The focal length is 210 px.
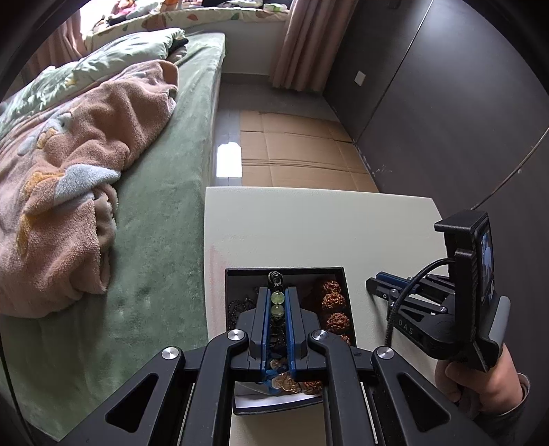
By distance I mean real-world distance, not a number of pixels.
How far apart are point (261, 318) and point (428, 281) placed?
0.206 meters

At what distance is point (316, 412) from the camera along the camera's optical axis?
14.8 cm

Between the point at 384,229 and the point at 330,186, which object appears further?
the point at 330,186

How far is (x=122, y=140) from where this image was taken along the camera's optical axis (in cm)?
24.7

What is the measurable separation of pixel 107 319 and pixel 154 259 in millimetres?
89

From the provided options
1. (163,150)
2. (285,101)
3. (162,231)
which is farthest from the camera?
(285,101)

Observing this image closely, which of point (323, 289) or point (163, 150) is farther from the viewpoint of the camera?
point (163, 150)

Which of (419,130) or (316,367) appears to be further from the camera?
(419,130)

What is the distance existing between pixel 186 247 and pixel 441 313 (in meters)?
0.266

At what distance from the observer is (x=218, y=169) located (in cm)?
87.5

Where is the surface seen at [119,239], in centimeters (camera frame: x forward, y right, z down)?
(20.4, -18.3, 1.6)

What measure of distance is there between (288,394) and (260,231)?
0.178 metres

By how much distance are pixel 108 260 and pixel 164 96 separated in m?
0.296

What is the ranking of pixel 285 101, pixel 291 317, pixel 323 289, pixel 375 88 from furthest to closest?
pixel 285 101 → pixel 375 88 → pixel 323 289 → pixel 291 317

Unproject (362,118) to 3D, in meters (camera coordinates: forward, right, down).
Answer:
(1.078, 0.512, -0.629)

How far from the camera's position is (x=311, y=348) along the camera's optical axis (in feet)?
0.229

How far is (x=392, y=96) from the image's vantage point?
80.0cm

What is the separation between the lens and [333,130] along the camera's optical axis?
4.010ft

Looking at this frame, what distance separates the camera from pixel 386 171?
933 mm

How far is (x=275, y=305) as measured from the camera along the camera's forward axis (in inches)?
4.45

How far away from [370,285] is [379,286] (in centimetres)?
1.5

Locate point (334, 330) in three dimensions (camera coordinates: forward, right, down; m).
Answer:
(0.143, 0.046, 0.081)

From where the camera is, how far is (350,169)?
1044 mm
